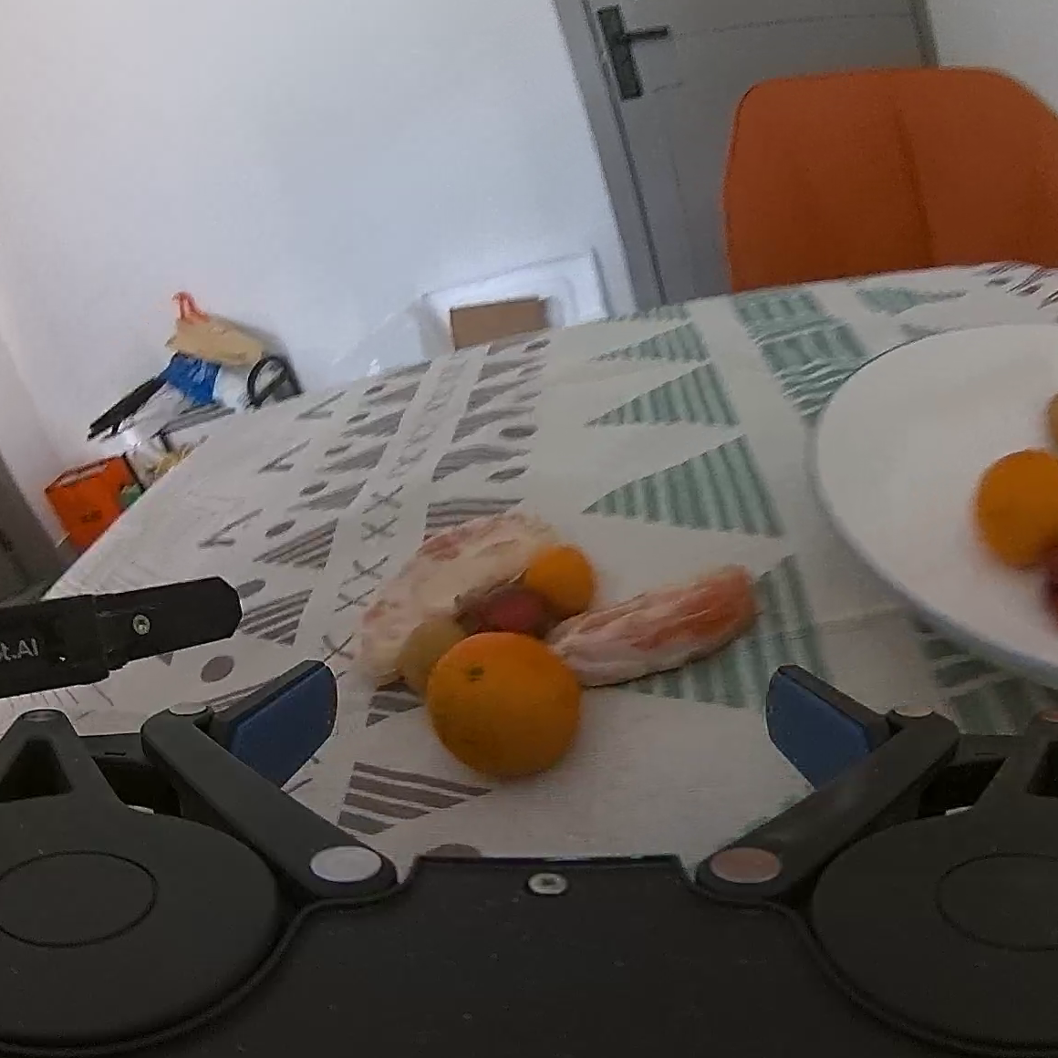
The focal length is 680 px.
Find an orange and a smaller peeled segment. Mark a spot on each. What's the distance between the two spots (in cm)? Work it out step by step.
Orange: pixel (500, 695), depth ≈ 17.1 cm
Smaller peeled segment: pixel (672, 626), depth ≈ 19.3 cm
Offset across the image ≈ 5.0 cm
Depth offset = 19.3 - 17.1 = 2.2 cm
Total distance = √(offset across the image² + depth offset²) = √(5.0² + 2.2²) = 5.5 cm
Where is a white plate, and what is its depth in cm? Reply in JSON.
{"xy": [905, 444], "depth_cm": 22.6}
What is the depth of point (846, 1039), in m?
0.034
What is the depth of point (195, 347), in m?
1.712
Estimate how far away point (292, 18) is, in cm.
132.0
